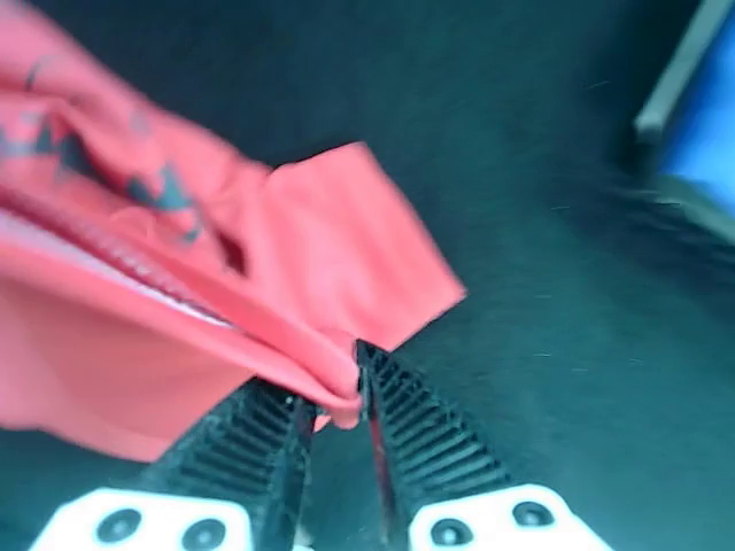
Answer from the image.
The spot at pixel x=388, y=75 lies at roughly 21.1cm from the camera.
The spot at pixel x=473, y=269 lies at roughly 22.8cm from the camera.
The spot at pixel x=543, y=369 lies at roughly 23.8cm from the camera.
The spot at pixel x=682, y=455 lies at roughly 25.1cm from the camera.
